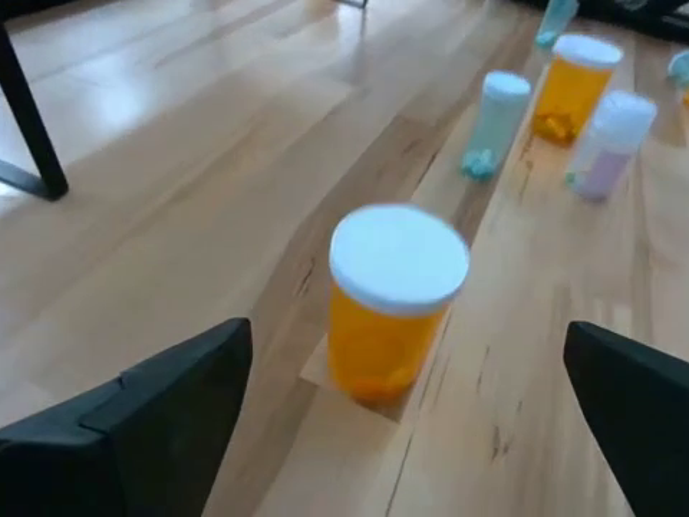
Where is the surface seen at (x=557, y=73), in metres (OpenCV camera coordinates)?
(0.151, -0.130, 0.318)

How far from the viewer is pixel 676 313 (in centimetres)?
23.9

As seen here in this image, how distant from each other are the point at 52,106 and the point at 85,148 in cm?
5.4

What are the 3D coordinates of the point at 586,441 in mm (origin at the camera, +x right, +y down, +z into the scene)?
(103, 78, 189)

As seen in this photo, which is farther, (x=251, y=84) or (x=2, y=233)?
(x=251, y=84)

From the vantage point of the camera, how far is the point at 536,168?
1.052ft

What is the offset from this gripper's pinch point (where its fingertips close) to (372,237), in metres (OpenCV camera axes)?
(-0.008, -0.027, 0.044)

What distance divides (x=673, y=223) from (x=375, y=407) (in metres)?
0.24

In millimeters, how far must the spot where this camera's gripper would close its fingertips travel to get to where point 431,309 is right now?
32

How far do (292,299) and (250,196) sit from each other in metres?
0.08

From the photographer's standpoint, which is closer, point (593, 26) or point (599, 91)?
point (599, 91)

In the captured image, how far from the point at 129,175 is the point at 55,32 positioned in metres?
0.20

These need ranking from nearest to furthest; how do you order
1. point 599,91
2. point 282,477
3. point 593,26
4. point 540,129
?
point 282,477 < point 599,91 < point 540,129 < point 593,26

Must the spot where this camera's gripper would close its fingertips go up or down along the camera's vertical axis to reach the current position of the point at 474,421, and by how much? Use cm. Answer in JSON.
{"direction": "down", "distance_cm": 4.9}

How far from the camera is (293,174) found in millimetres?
295

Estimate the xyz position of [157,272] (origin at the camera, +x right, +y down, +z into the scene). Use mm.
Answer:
(-92, 7, 236)

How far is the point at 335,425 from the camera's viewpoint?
18.8cm

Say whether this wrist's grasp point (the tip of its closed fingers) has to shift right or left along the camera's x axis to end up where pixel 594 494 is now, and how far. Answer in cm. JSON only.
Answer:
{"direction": "right", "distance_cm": 8.1}

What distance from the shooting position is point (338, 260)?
0.14 meters

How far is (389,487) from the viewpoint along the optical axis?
17.3 centimetres

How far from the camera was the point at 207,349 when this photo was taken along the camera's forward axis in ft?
0.28

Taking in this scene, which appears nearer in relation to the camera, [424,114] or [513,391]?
[513,391]

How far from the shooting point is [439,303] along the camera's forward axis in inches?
5.45

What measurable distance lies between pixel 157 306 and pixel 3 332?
6.1cm

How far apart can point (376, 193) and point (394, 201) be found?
0.042 ft

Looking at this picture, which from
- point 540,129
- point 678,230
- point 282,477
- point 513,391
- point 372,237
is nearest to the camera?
point 372,237

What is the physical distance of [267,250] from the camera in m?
0.25
